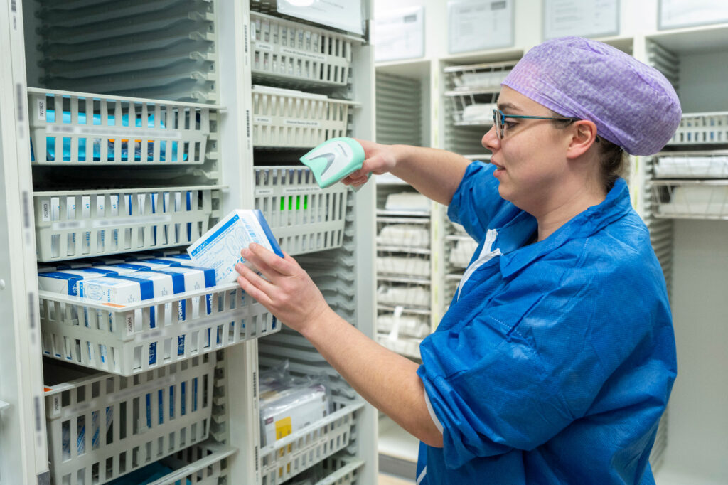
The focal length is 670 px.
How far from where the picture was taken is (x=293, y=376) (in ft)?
7.34

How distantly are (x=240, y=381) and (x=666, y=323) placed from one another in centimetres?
101

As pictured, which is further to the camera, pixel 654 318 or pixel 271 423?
pixel 271 423

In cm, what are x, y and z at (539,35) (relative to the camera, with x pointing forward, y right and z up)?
(289, 76, 90)

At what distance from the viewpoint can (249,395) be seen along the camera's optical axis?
1.71 m

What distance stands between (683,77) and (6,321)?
3.12 metres

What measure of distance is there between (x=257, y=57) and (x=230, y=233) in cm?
64

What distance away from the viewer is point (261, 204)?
5.91 feet

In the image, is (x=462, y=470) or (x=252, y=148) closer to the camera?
(x=462, y=470)

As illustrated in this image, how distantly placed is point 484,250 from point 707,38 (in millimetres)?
1975

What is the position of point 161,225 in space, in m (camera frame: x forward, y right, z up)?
(1.53, -0.47, 0.04)

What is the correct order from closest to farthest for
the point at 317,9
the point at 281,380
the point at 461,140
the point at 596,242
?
the point at 596,242 < the point at 317,9 < the point at 281,380 < the point at 461,140

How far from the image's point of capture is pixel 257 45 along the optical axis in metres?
1.70

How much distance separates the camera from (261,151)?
2168mm

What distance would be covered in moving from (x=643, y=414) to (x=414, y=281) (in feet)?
7.04

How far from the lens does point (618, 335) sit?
45.9 inches

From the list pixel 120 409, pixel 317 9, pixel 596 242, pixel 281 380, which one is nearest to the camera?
pixel 596 242

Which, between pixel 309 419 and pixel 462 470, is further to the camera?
pixel 309 419

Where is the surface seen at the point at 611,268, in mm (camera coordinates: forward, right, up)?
(1178, 435, -46)

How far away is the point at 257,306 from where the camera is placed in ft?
4.67

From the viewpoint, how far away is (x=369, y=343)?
4.36 feet

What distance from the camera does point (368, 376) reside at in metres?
1.28

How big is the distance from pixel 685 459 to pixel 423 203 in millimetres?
1883
